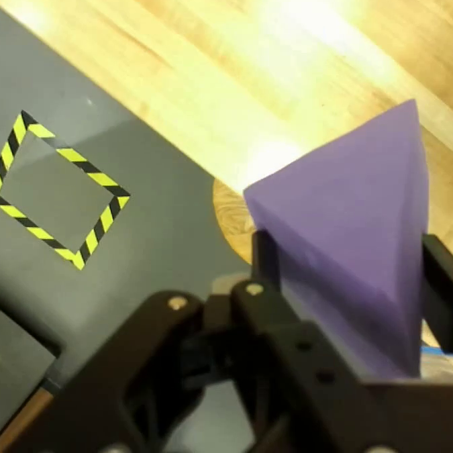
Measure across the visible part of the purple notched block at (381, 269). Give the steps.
Real size ≈ 7.6 cm
Edge pixels: (327, 144), (419, 355)
Size in the image = √((419 - 327)² + (355 - 144)²) = 230 px
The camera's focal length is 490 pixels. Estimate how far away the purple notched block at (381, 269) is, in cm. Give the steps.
Distance = focal length · real size / size in the image = 490 · 7.6 / 230 = 16.2 cm
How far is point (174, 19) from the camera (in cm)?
45.3
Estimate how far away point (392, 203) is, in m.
0.153
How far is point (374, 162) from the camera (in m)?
0.166
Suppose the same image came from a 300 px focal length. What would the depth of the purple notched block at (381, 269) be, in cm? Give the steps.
Distance = focal length · real size / size in the image = 300 · 7.6 / 230 = 9.9 cm
